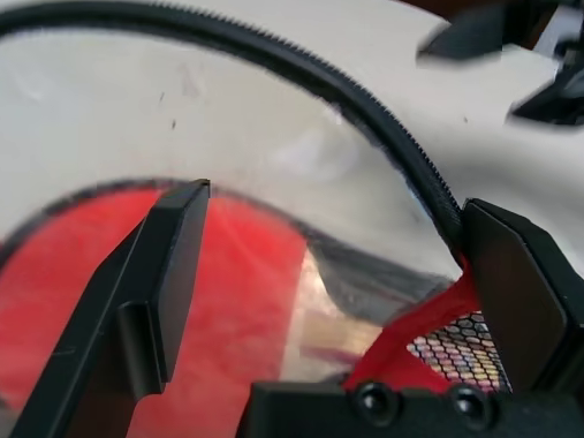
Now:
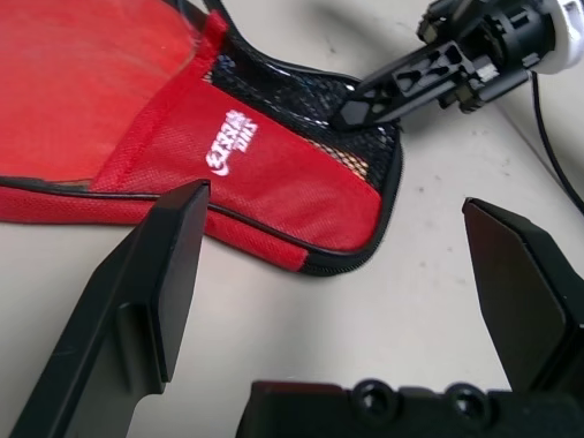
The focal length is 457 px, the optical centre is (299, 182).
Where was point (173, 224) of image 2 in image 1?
on the gripper
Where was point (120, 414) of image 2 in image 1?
on the gripper
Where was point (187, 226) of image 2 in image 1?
on the gripper
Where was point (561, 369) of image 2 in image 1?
on the gripper
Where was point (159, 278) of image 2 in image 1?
on the gripper
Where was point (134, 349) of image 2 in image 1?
on the gripper
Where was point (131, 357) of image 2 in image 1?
on the gripper
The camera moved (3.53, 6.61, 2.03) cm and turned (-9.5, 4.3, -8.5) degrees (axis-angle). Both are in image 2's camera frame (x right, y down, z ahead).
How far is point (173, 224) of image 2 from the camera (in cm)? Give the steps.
In image 1: it moves with the camera, so can't triangulate
Depth by eye ~ 9.7 cm
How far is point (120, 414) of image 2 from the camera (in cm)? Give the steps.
In image 1: it moves with the camera, so can't triangulate
Depth by eye ~ 7.8 cm
